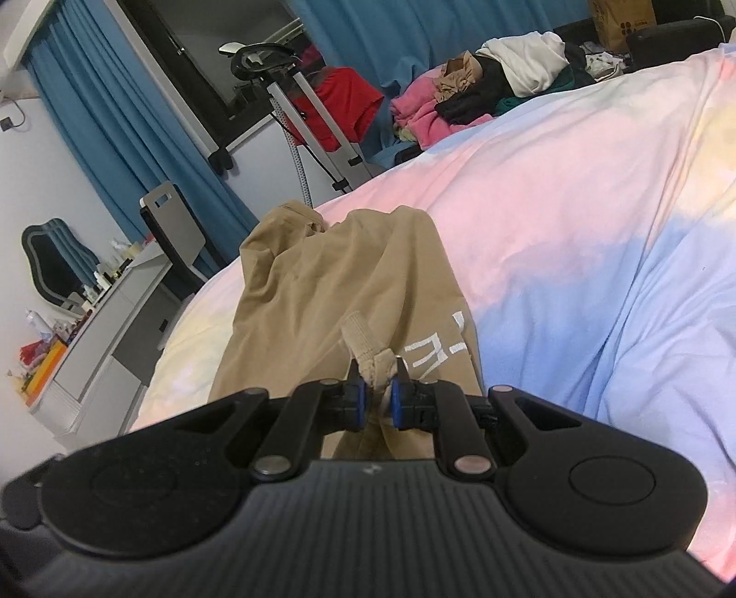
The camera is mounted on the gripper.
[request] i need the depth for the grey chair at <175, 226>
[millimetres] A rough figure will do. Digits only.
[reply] 1199
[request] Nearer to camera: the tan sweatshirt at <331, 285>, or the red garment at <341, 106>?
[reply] tan sweatshirt
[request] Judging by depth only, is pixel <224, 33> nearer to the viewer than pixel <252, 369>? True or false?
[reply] False
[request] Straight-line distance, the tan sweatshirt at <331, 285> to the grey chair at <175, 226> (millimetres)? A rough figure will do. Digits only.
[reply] 1215
